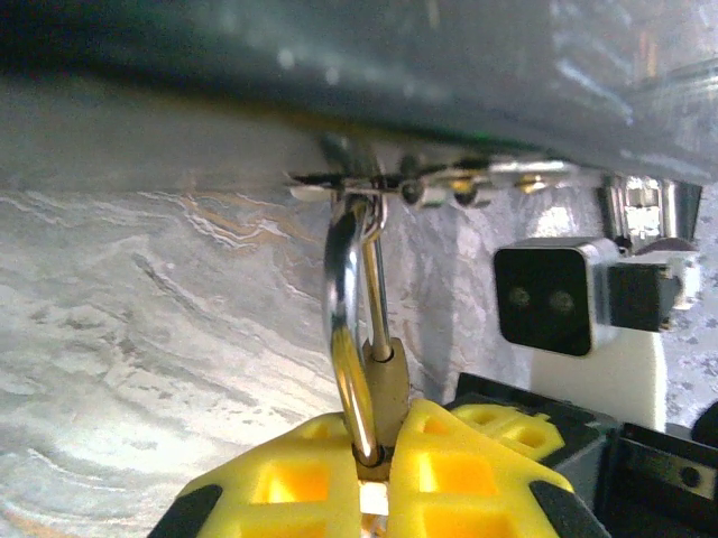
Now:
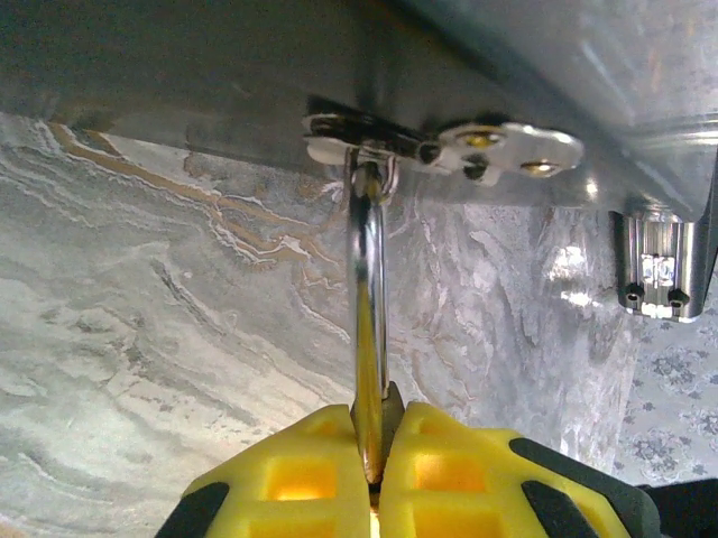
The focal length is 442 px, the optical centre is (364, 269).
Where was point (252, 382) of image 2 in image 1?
[247, 364]
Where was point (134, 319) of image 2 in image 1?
[123, 313]
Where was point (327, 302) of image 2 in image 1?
[312, 280]
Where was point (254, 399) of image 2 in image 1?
[250, 380]
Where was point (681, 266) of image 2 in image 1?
[665, 213]
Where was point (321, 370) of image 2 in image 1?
[314, 347]
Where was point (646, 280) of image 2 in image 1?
[632, 232]
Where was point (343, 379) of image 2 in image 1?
hidden
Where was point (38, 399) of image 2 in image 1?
[39, 396]
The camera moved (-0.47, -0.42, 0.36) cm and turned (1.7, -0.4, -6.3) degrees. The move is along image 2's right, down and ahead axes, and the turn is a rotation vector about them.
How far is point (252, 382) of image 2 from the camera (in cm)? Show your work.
In image 1: (247, 364)
Lens distortion: small
Without the rotation = (247, 364) rotated by (-1.7, 0.4, 6.3) degrees = (239, 364)
Disparity in y = 364 - 382 = -18 px
Pixels from centre = 364 - 269 = 95 px
Depth = (focal length · move down - pixels from centre · move ahead) / disparity = (442 · (-0.42) - 95 · 0.36) / (-18) = (-185.64 - 34.2) / (-18) = -219.84 / (-18) = 12.2 cm
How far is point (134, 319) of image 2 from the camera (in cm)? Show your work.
In image 1: (123, 313)
Lens distortion: small
Without the rotation = (123, 313) rotated by (-1.7, 0.4, 6.3) degrees = (122, 300)
Disparity in y = 300 - 319 = -19 px
Pixels from centre = 300 - 269 = 31 px
Depth = (focal length · move down - pixels from centre · move ahead) / disparity = (442 · (-0.42) - 31 · 0.36) / (-19) = (-185.64 - 11.16) / (-19) = -196.8 / (-19) = 10.4 cm
